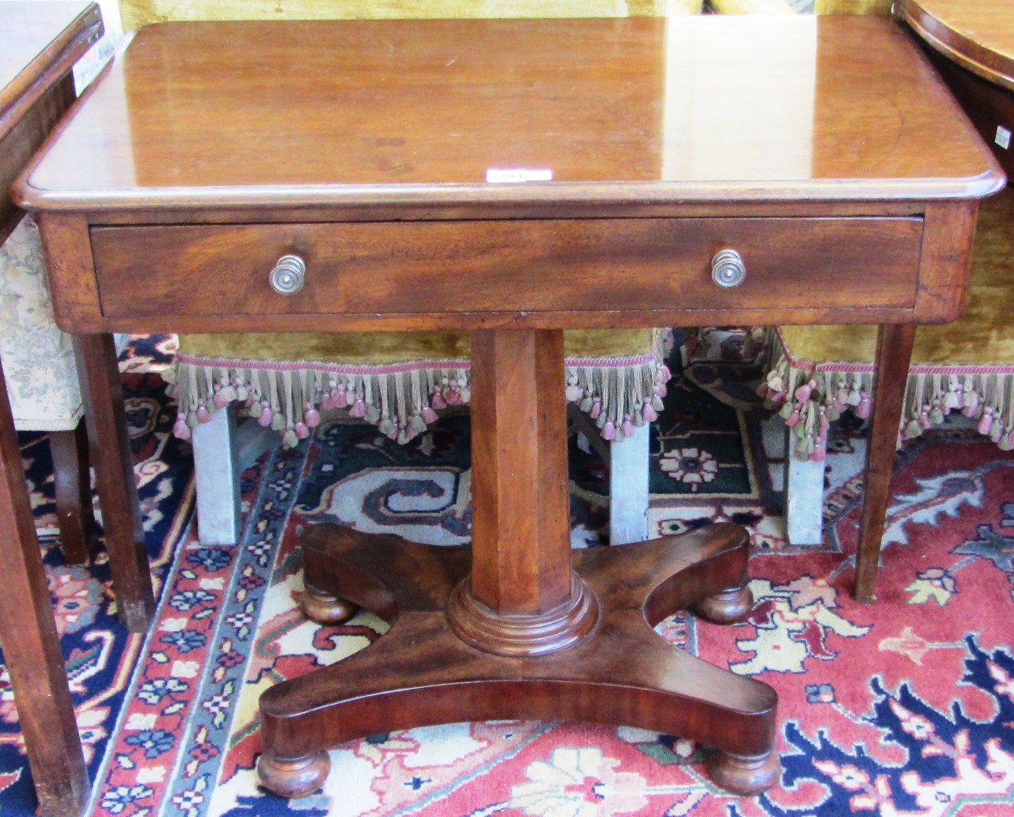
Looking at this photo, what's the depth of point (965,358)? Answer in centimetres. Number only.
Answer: 224.8
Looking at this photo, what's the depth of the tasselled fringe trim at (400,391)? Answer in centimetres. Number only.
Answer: 226.7
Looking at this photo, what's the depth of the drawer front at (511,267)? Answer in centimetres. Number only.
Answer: 171.6
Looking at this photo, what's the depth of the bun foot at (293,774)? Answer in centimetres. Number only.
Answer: 202.8
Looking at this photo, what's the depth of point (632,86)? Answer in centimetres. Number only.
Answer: 190.1
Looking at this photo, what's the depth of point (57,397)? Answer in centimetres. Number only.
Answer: 225.2
